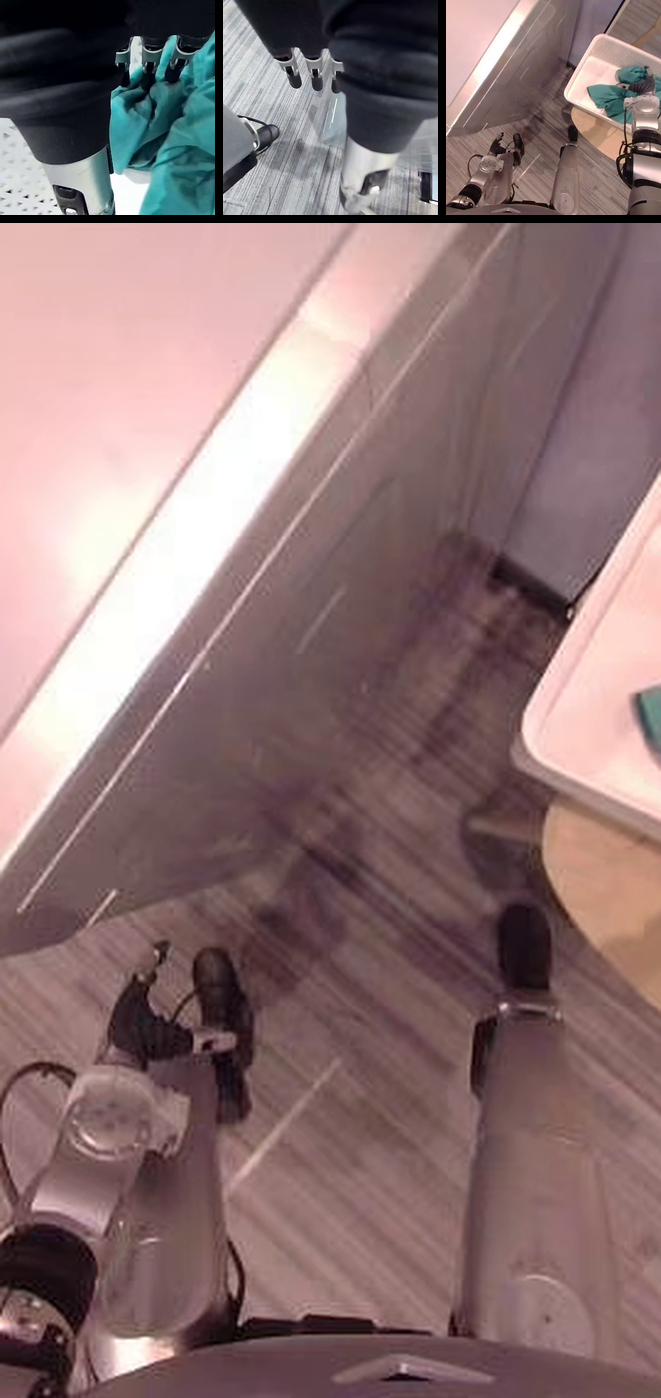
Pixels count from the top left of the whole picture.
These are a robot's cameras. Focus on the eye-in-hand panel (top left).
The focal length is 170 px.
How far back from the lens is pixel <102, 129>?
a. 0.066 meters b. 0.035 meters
a
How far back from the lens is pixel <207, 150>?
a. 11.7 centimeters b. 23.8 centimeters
a
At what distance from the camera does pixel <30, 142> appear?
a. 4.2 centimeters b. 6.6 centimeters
b
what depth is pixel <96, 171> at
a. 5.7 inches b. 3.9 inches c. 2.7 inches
c
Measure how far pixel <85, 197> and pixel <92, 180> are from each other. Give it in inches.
0.4 inches
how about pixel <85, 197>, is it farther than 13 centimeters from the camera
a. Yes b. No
b
